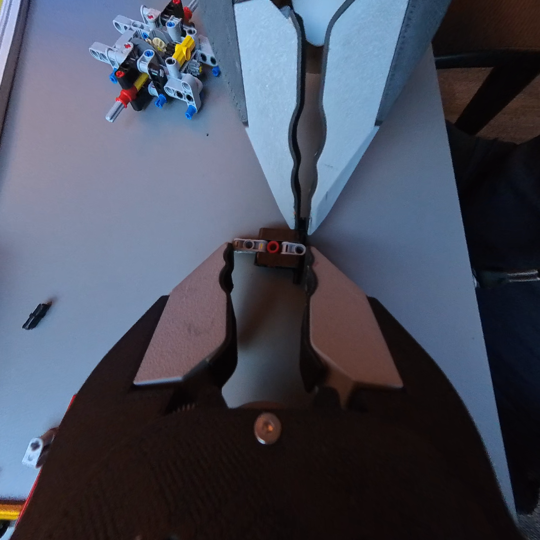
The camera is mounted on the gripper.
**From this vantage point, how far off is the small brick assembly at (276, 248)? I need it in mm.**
~144 mm

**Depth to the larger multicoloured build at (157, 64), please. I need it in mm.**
~161 mm

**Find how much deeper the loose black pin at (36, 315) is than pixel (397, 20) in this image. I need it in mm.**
~57 mm

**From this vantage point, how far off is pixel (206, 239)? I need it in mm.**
~155 mm

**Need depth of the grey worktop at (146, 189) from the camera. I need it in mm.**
~162 mm

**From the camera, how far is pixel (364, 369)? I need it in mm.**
~66 mm

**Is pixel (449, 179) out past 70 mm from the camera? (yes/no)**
yes

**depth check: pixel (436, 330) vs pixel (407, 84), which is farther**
pixel (407, 84)

